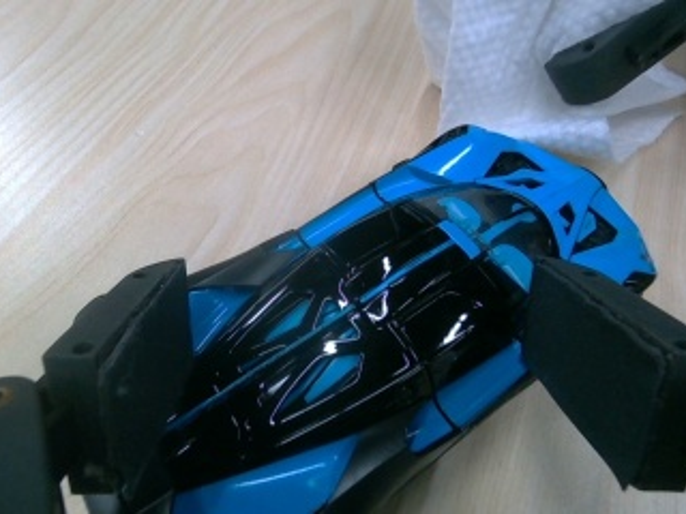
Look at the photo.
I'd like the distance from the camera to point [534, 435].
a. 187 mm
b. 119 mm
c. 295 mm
b. 119 mm

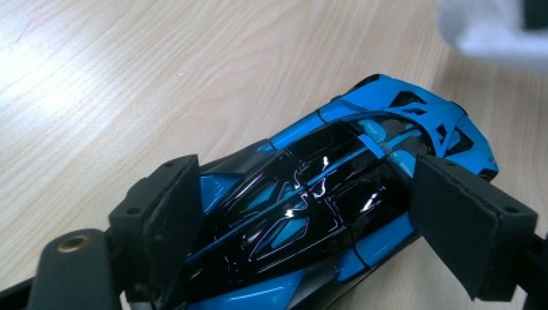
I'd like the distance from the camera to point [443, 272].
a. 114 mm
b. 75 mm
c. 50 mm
a. 114 mm

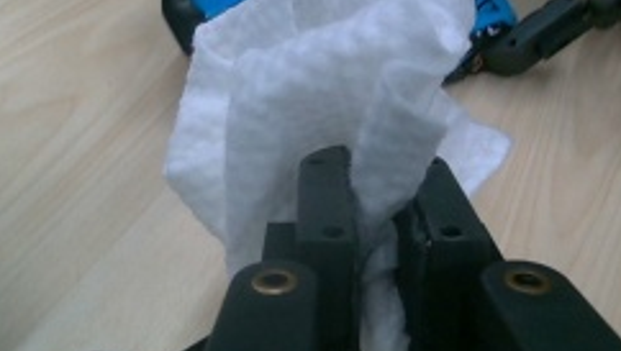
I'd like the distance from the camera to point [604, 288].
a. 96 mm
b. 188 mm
b. 188 mm

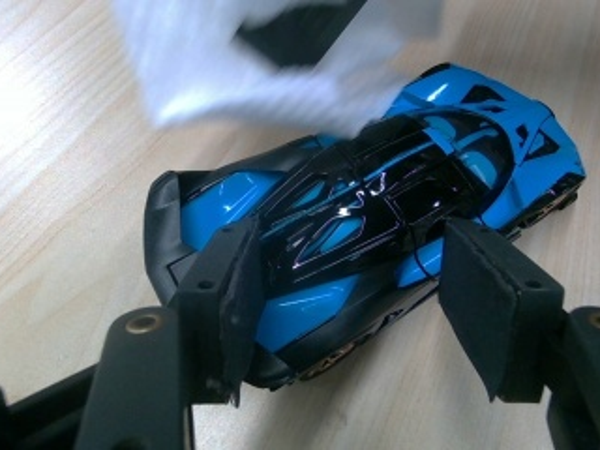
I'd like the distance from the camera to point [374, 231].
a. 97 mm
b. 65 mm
a. 97 mm

